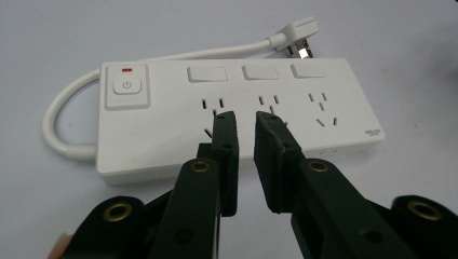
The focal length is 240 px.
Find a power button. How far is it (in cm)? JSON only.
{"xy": [128, 83], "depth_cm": 16.2}
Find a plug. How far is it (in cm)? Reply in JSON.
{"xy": [299, 29], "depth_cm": 21.2}
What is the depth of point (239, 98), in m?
0.176
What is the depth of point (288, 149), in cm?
7.7
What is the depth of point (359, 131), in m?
0.184
